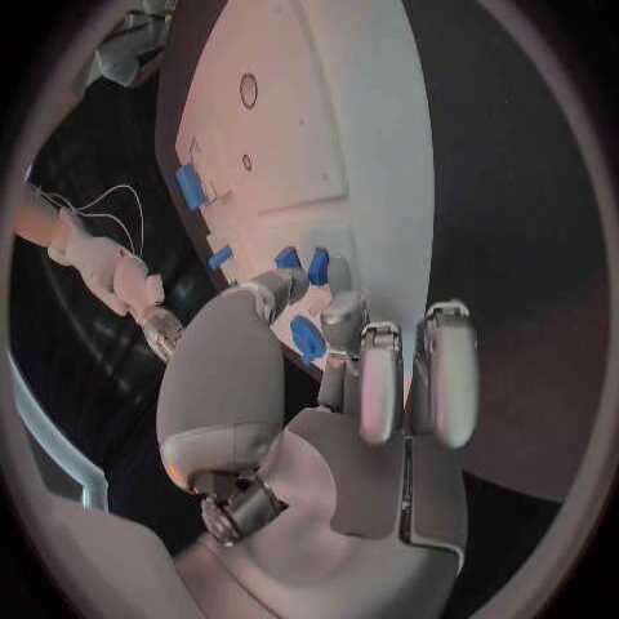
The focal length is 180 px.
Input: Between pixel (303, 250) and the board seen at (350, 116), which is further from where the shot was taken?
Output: As for the board seen at (350, 116) and pixel (303, 250), the farther away is pixel (303, 250).
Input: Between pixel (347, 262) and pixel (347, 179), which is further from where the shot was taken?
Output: As for pixel (347, 179) and pixel (347, 262), the farther away is pixel (347, 262).
